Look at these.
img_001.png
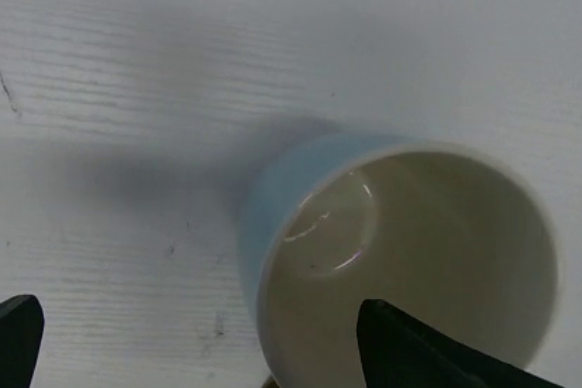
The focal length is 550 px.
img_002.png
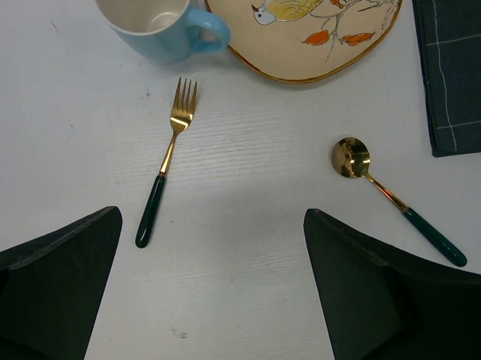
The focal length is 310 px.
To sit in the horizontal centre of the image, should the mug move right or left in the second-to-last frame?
left
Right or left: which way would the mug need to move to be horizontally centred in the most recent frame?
right
